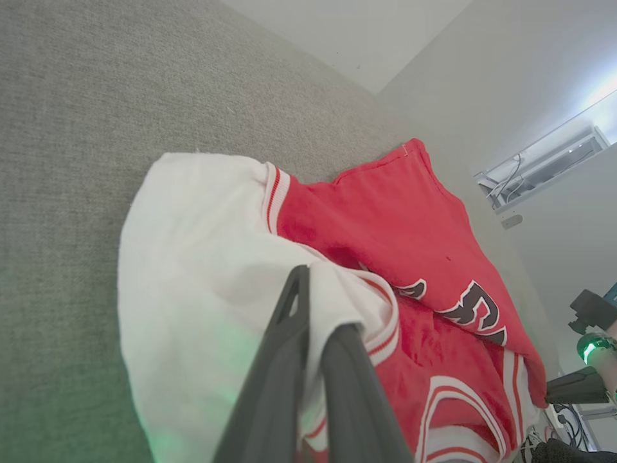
**For this image, determine the depth of the white sleeve seen at column 194, row 271. Give it in millimetres. Digits only.**
120

**The spot at column 0, row 114 is how far from the camera? Give it in millimetres. Digits only.**
115

**Could you estimate how far the spot at column 351, row 46 is from the camera? Give it in millimetres. Digits only.**
613

**What's the camera's distance to the spot at column 308, row 193? Give it in millimetres. Digits only.**
184

**I'd like the distance from the camera to the spot at column 110, row 418. Give it in millimetres. Digits only.**
97

**Estimate the camera's range to the spot at column 327, row 83. Give it in millimetres. Digits only.**
336

